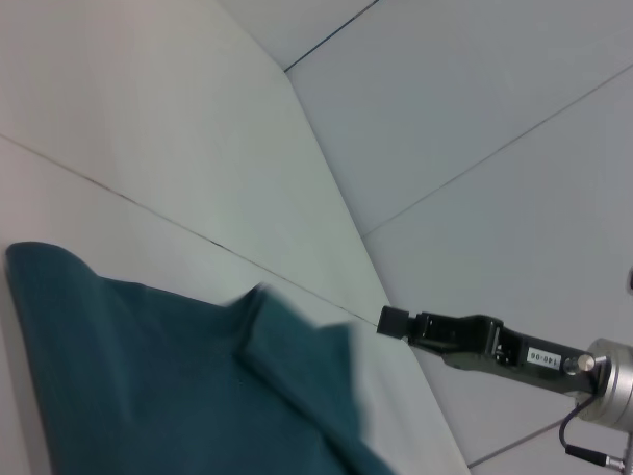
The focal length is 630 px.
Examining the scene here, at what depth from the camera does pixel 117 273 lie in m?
0.398

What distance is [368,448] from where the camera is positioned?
57.2cm

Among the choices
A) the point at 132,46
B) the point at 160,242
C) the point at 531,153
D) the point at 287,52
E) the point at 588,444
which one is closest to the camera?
the point at 160,242

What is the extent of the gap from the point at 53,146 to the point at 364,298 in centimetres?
51.6

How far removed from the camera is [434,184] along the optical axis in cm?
99.4

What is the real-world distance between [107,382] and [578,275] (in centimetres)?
70.3

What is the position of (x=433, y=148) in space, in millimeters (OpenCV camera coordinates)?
(185, -141, 1011)

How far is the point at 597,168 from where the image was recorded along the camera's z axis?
885 mm

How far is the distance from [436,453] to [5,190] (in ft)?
1.934

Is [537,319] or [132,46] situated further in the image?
[537,319]

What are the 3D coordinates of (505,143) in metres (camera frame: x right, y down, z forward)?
(0.282, -0.141, 0.958)

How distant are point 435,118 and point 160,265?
68.3cm

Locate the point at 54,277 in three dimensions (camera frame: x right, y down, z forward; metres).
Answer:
(-0.136, 0.021, 0.329)

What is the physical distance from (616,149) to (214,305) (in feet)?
2.139

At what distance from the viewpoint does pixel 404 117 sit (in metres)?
1.051

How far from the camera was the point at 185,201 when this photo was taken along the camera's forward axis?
0.538m

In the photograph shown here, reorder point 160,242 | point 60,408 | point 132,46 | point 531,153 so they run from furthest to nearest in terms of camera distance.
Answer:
point 531,153 → point 132,46 → point 160,242 → point 60,408

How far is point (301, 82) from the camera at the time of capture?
116.9cm

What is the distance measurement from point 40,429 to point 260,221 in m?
0.400

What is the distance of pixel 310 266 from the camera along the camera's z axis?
2.393ft

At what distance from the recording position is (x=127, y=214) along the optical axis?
44.6cm

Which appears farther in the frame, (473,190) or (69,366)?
(473,190)

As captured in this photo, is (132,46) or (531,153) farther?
(531,153)
